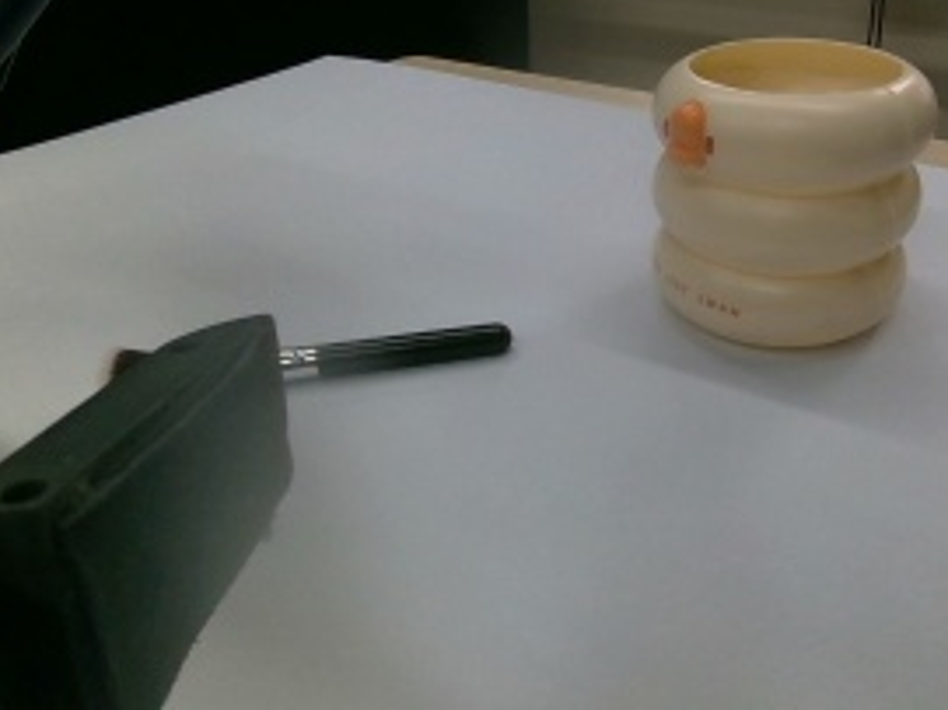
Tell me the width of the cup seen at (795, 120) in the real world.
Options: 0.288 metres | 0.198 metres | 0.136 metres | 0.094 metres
0.094 metres
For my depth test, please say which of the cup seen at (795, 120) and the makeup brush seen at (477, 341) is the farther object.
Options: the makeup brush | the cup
the makeup brush
